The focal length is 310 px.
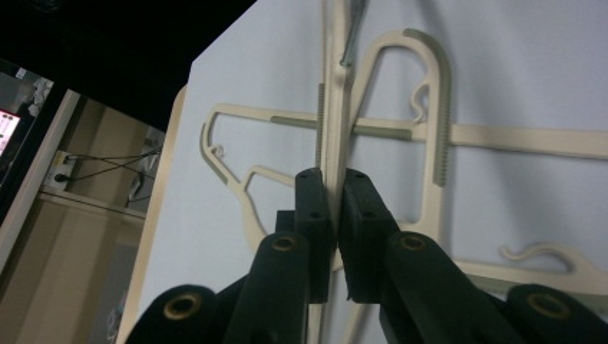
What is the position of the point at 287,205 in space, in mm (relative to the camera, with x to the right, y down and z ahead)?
(-13, 26, 247)

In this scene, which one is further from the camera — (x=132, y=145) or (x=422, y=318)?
(x=132, y=145)

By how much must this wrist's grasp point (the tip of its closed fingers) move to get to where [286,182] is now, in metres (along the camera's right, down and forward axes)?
(-0.024, 0.001, 0.141)

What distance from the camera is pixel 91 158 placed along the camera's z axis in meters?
1.439

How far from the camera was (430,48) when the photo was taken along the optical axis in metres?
0.202

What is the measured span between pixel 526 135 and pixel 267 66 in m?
0.269

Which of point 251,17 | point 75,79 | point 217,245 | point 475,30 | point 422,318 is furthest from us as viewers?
point 75,79

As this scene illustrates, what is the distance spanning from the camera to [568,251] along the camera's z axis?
124 millimetres

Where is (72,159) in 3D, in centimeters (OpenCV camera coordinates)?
(-103.5, -5.6, 137.8)

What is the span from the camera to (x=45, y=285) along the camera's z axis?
122.9 centimetres

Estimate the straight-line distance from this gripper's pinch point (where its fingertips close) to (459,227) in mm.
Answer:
83

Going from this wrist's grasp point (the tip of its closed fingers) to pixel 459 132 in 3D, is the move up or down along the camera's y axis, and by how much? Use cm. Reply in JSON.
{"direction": "up", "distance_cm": 2.9}

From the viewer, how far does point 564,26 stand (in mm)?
156

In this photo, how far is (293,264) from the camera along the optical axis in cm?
6.4

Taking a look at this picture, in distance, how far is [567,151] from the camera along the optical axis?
0.442 feet

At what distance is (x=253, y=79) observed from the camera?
36.1 cm

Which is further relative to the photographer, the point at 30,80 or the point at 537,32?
the point at 30,80

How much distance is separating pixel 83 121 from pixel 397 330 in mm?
1780

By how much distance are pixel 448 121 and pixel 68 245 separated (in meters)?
1.604

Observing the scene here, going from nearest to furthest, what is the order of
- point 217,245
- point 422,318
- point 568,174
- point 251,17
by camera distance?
point 422,318 → point 568,174 → point 217,245 → point 251,17

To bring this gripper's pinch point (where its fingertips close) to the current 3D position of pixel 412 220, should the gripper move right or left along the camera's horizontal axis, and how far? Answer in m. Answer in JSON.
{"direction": "right", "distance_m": 0.051}

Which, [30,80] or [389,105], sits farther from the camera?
[30,80]

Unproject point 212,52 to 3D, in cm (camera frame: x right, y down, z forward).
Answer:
(-14.1, -18.6, 48.0)

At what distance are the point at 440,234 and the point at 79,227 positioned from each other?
1.609 metres

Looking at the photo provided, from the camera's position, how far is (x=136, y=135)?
1.637 metres

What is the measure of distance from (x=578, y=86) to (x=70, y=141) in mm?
1738

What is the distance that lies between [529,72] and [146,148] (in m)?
1.828
